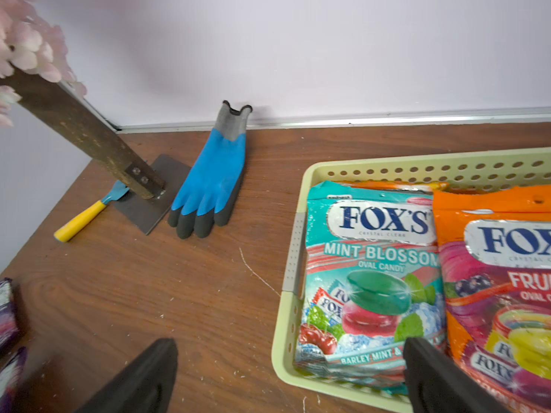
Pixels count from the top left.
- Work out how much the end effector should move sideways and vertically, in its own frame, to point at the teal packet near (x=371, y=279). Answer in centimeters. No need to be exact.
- right by 8 cm / down by 6 cm
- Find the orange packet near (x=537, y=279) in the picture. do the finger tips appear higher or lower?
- lower
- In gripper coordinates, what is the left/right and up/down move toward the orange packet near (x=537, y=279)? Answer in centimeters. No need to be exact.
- right by 19 cm / down by 4 cm
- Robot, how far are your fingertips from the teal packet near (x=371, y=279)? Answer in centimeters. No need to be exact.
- 14 cm
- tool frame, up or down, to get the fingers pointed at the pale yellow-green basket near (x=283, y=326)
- down
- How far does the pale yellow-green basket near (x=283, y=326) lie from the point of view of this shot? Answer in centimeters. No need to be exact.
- 22 cm
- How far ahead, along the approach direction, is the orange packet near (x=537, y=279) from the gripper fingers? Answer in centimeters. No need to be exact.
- 8 cm
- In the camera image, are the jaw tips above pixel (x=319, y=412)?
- yes
